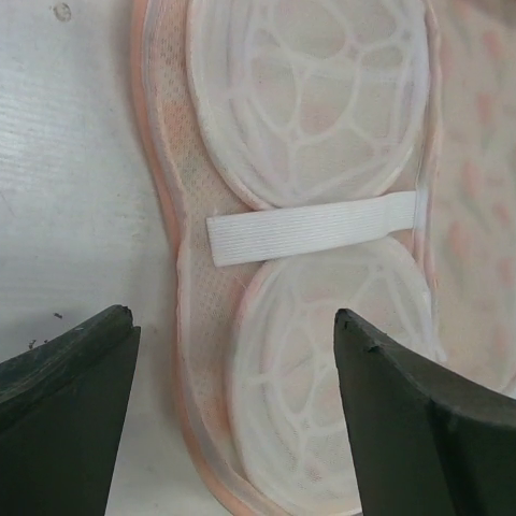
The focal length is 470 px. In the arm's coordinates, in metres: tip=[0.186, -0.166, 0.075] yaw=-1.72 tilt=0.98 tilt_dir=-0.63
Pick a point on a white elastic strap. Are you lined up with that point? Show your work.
White elastic strap: at (274, 233)
Where the gripper would land, going straight down: (150, 294)
Offset right in the picture: about 0.055 m
Offset up in the picture: about 0.027 m
Picture right, in the arm's axes = (cos(yaw), sin(yaw)) = (cos(-1.72), sin(-1.72)) = (-0.149, -0.989)
Picture up, in the arm's axes = (-sin(yaw), cos(yaw)) = (0.989, -0.149)
Move = offset right * picture right + offset up * picture up = 0.055 * (-0.149, -0.989) + 0.027 * (0.989, -0.149) = (0.019, -0.058) m
Target = tip + move = (0.186, -0.166) + (0.019, -0.058) = (0.205, -0.224) m
Distance to move = sqrt(0.019^2 + (-0.058)^2) = 0.061 m
Lined up (within 0.02 m)? 0.061 >= 0.02, so no
